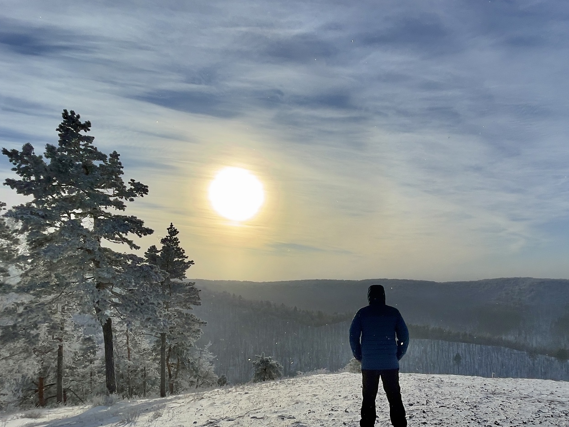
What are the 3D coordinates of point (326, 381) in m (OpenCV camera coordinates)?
(1.50, 5.80, 11.69)

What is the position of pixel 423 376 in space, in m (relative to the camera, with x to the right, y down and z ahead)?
(4.98, 5.84, 11.72)

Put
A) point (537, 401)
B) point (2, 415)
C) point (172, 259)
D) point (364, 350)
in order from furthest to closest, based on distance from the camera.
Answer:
point (172, 259)
point (2, 415)
point (537, 401)
point (364, 350)

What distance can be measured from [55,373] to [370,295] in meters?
38.6

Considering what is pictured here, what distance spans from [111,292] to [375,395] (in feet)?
55.4

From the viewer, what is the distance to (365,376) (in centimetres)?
580

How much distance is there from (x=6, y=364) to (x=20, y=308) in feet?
26.4

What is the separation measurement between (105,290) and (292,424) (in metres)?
14.3

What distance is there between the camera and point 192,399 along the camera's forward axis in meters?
11.7

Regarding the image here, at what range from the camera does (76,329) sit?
2385cm

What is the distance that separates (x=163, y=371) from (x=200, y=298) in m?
6.42

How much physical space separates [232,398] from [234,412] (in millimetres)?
2091

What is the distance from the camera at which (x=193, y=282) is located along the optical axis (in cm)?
3186

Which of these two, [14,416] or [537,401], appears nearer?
[537,401]

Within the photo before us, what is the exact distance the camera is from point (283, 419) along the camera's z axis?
7.41m

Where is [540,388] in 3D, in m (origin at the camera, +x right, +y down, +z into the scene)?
(7.31, 5.01, 8.88)

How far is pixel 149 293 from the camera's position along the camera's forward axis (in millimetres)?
19445

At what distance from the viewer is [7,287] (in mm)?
21333

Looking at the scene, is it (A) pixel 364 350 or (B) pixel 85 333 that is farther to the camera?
(B) pixel 85 333

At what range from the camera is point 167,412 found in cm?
937

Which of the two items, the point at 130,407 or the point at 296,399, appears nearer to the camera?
the point at 296,399

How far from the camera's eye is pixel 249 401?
9.58 metres

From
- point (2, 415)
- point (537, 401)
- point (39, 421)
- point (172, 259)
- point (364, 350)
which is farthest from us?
point (172, 259)
